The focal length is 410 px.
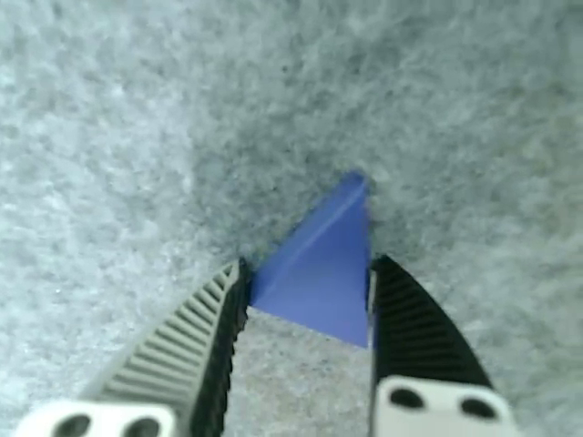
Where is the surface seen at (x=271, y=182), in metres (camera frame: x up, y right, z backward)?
(0.009, -0.004, -0.099)

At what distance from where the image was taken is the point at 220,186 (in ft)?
0.324

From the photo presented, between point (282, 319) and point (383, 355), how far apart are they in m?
0.050

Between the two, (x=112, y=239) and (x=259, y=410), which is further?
(x=259, y=410)

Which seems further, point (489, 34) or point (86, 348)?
point (86, 348)

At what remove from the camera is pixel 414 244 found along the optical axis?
0.117m

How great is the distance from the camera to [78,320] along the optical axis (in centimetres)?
12.3

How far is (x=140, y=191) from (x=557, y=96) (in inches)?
3.84

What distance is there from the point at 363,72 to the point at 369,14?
1.1cm

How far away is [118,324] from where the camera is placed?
0.126 m

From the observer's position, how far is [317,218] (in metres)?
0.104

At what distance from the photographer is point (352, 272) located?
0.370ft

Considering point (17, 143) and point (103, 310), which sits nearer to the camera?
point (17, 143)

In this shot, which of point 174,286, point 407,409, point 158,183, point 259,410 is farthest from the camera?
point 259,410

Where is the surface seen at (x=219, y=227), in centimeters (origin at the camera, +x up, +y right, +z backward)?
(-0.2, -1.8, -10.6)

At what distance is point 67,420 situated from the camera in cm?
7.0

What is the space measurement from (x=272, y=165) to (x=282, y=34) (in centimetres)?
2.9

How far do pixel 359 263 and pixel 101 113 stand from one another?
0.235ft

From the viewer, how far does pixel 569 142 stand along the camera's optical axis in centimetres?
10.0

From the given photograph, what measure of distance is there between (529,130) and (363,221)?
1.74 inches

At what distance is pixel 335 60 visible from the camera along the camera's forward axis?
8.3 centimetres

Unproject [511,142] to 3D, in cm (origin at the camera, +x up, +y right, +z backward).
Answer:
(1.9, 5.3, -9.9)

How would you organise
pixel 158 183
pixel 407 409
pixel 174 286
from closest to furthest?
pixel 407 409 → pixel 158 183 → pixel 174 286
